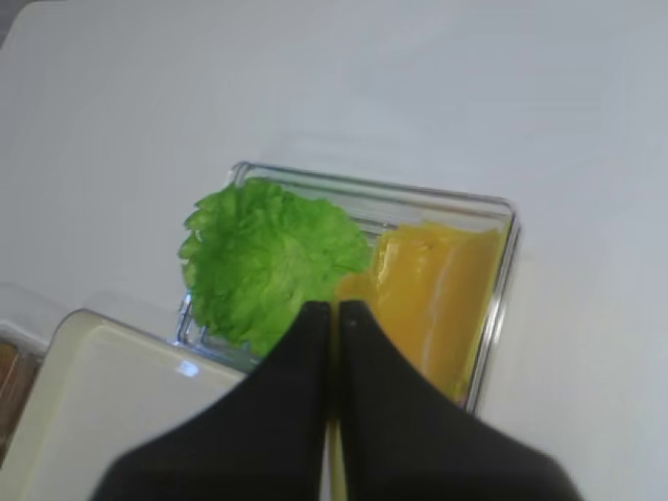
which farther the spot at <376, 239> vs the spot at <87, 200>: The spot at <87, 200>
Distance (the spot at <218, 352>, the spot at <87, 200>): 27.8 cm
camera proximity the spot at <149, 168> vs the spot at <218, 352>: The spot at <218, 352>
sensor-to-spot at <439, 230> distance: 32.7 cm
far object the spot at <356, 162> vs the spot at <600, 452>: The spot at <356, 162>
direct distance the spot at <376, 239>–the spot at <439, 230>: 4.5 cm
